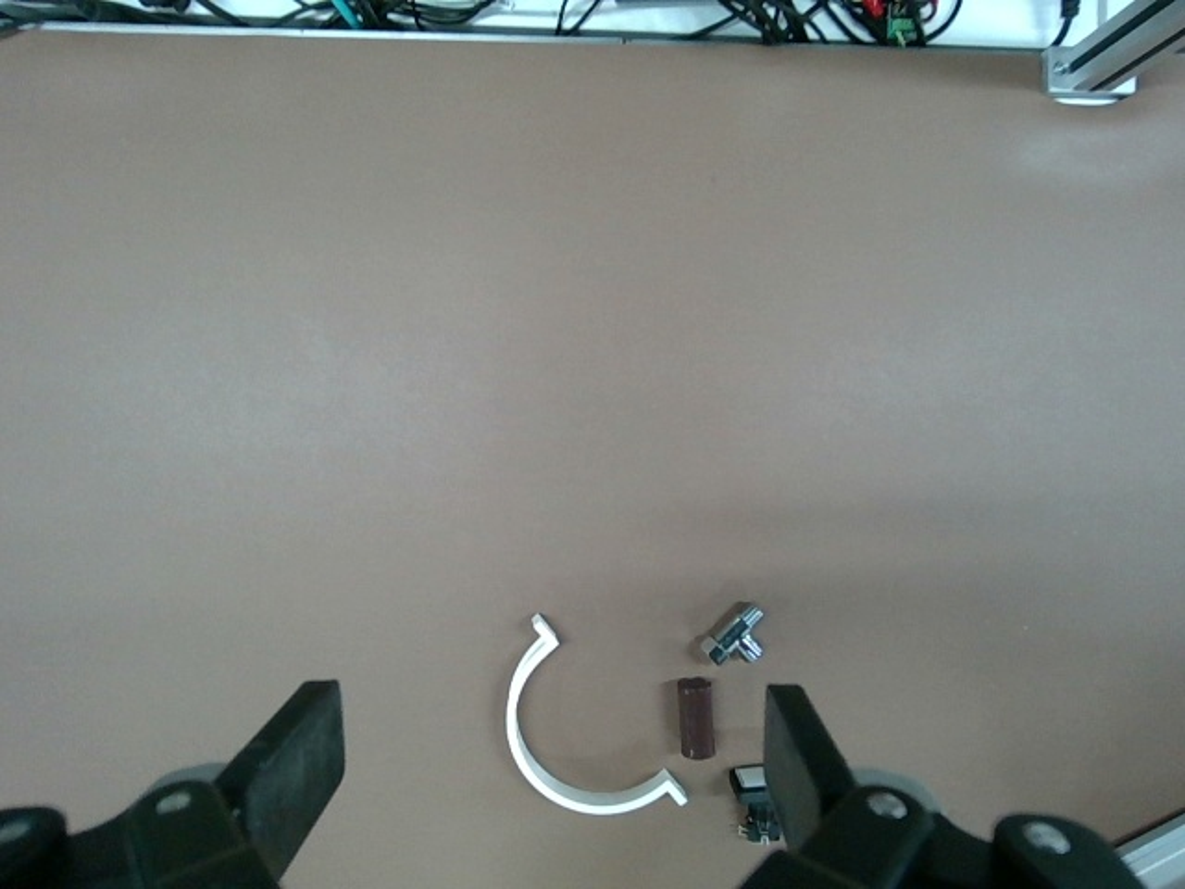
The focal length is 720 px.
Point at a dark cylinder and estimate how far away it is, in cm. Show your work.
Pixel: (697, 736)
Endpoints: (694, 678), (697, 758)
Apparent span = sqrt((697 - 694)^2 + (758 - 678)^2) = 80 px
Real span: about 6.4 cm
Distance = focal length * real span / apparent span = 720 * 6.4 / 80 = 57.6 cm
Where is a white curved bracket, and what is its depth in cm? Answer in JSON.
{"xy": [582, 801], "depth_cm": 59.7}
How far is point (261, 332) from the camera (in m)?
0.592
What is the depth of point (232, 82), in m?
0.588
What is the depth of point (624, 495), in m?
0.615
